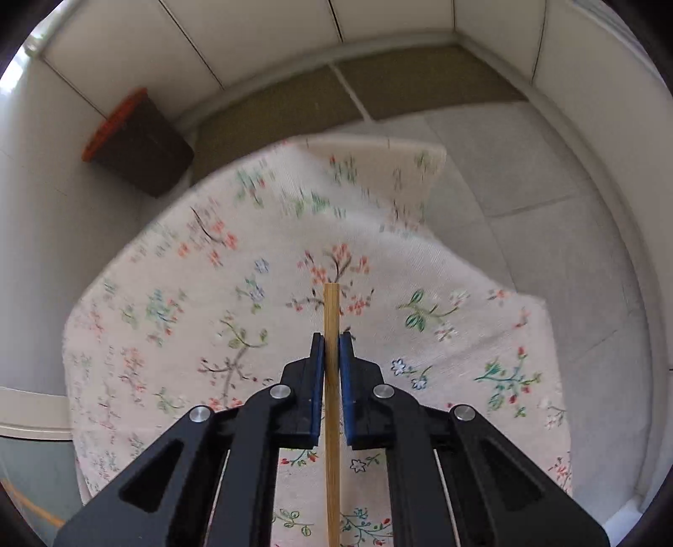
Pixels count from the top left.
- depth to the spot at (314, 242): 15.3 centimeters
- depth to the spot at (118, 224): 56.7 centimeters
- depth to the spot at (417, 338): 13.1 centimeters
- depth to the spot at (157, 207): 64.4 centimeters
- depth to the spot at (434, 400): 12.0 centimeters
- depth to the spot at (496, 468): 4.2 centimeters
